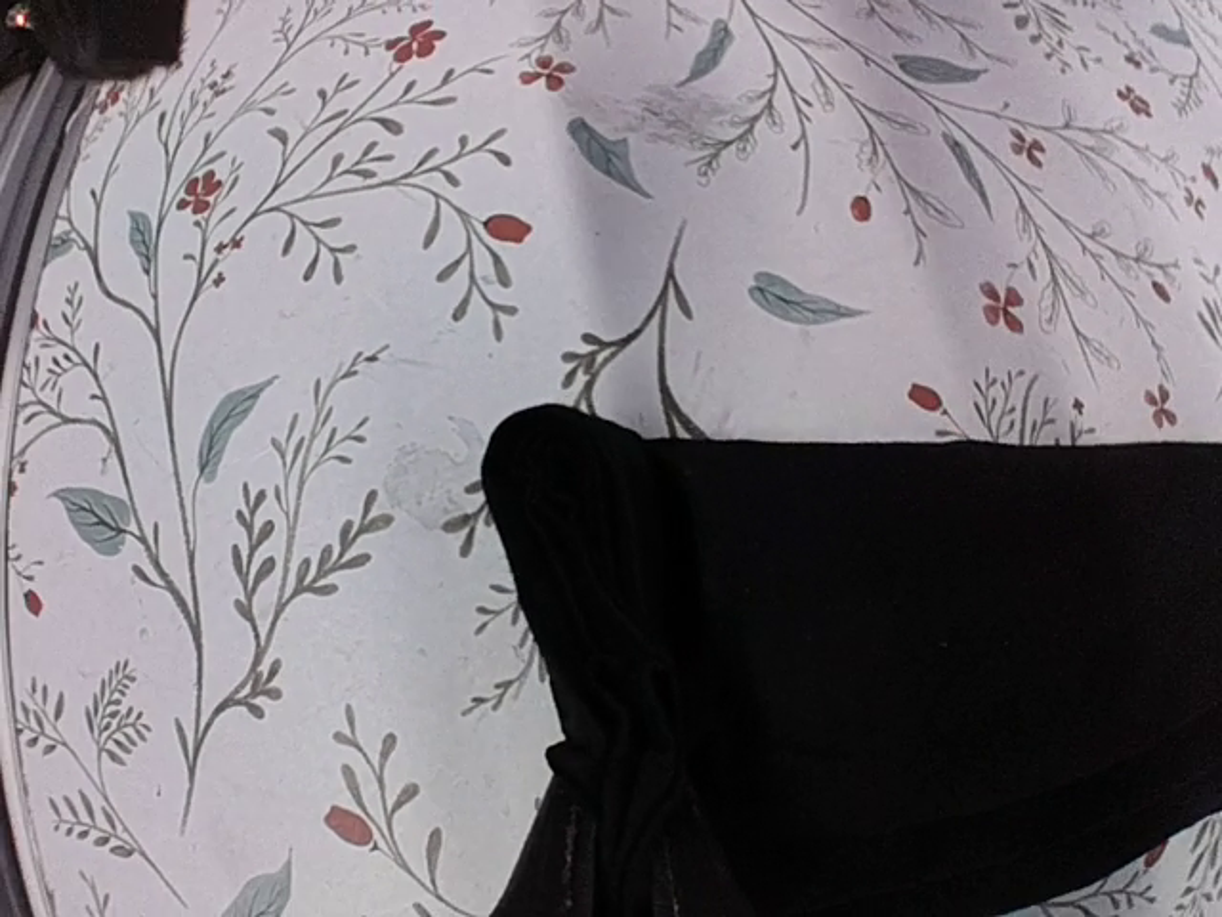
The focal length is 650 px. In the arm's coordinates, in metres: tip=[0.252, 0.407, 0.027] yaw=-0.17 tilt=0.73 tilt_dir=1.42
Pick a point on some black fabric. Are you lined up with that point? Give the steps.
Black fabric: pixel (867, 679)
Where the gripper would land if lowered straight down: (622, 786)
Error right in the image ≈ 0.045 m
Error up in the image ≈ 0.014 m
Image right, in the arm's axes = (cos(yaw), sin(yaw)) = (cos(-0.17), sin(-0.17)) = (0.986, -0.169)
Image up, in the arm's axes = (-sin(yaw), cos(yaw)) = (0.169, 0.986)
Move = error right × image right + error up × image up = 0.045 × (0.986, -0.169) + 0.014 × (0.169, 0.986) = (0.047, 0.006) m
Goal = tip + move = (0.252, 0.407) + (0.047, 0.006) = (0.299, 0.413) m
Distance to move = √(0.047² + 0.006²) = 0.047 m
Lined up (within 0.02 m)? 0.047 ≥ 0.02, so no
